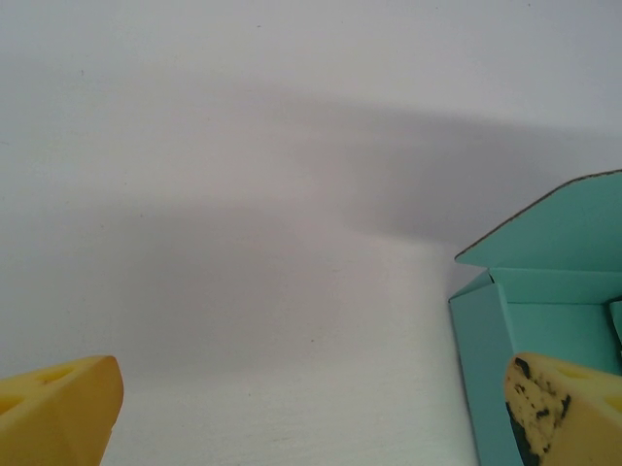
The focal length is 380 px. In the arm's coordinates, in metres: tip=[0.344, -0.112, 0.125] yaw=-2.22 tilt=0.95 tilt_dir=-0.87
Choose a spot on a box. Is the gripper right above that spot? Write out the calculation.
Box: pixel (545, 296)
Going straight down, the gripper lands at: (248, 398)
Gap right in the picture ≈ 0.191 m
Gap up in the picture ≈ 0.064 m
Picture right, in the arm's axes = (cos(yaw), sin(yaw)) = (cos(-2.22), sin(-2.22)) = (-0.605, -0.797)
Picture up, in the arm's axes = (-sin(yaw), cos(yaw)) = (0.797, -0.605)
Move = gap right × picture right + gap up × picture up = 0.191 × (-0.605, -0.797) + 0.064 × (0.797, -0.605) = (-0.065, -0.191) m
Goal = tip + move = (0.344, -0.112) + (-0.065, -0.191) = (0.279, -0.303) m
Length of the move = √((-0.065)² + (-0.191)²) = 0.202 m
Lined up (within 0.02 m)? 0.202 ≥ 0.02, so no
